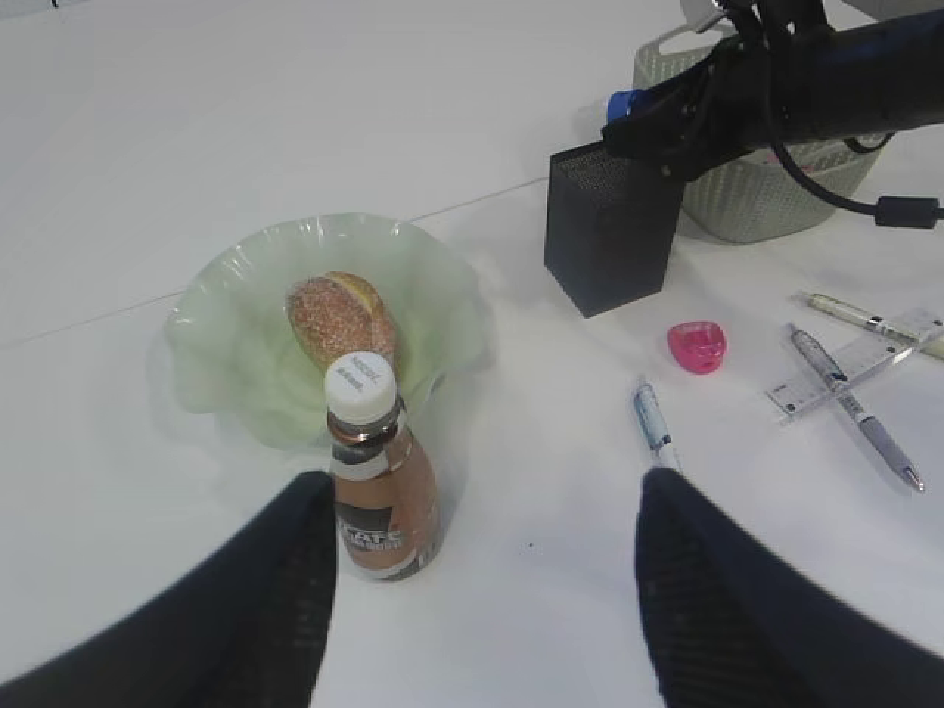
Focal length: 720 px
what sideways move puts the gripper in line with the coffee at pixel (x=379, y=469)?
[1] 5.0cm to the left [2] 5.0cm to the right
[1]
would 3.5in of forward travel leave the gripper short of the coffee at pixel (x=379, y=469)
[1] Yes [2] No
[1]
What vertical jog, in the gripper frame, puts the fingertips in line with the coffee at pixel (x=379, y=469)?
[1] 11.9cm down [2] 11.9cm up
[1]
